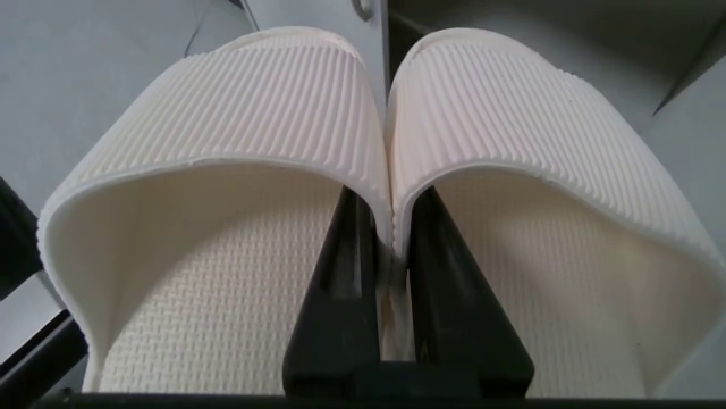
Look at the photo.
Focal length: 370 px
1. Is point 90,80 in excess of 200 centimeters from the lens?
no
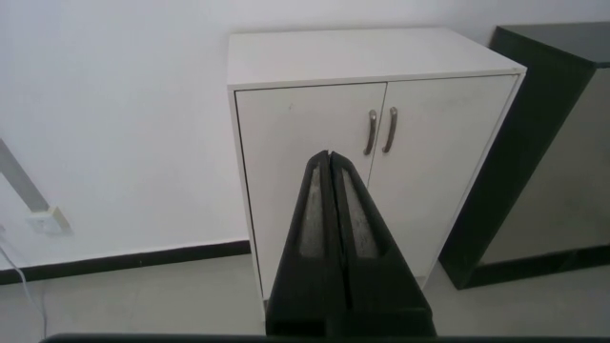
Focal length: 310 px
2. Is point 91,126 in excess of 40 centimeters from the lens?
yes
